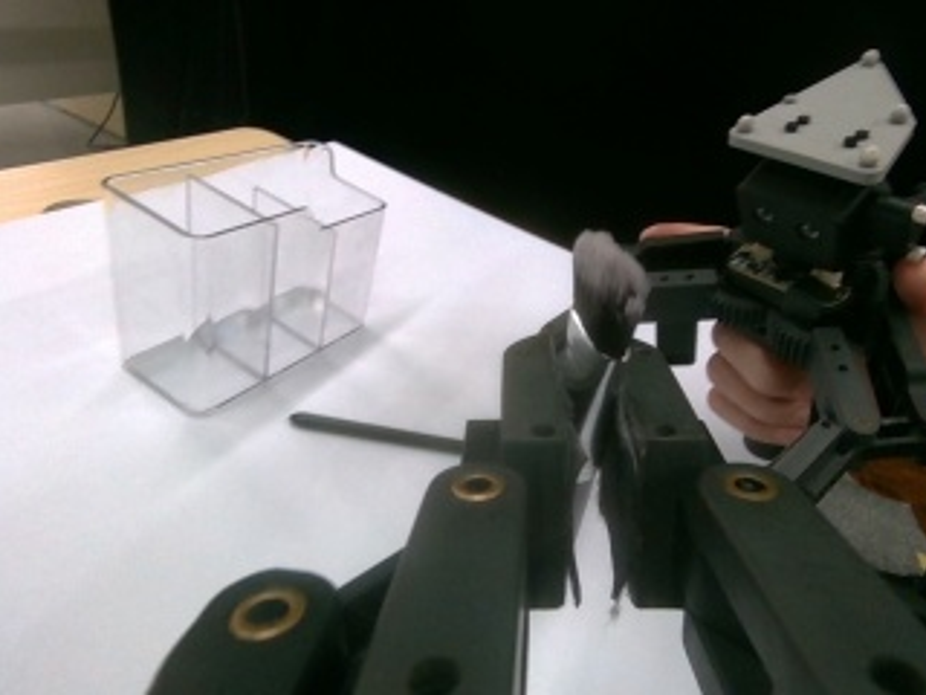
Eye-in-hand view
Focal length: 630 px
For a 9 centimetres opening, is the organizer narrow enough?

no

Tell me the distance from the viewpoint to the separate thin black stick. [cm] Leave out the unit.

32.0

how far away is the organizer from the camera in this shot
[cm] Leave out the unit.

26.8

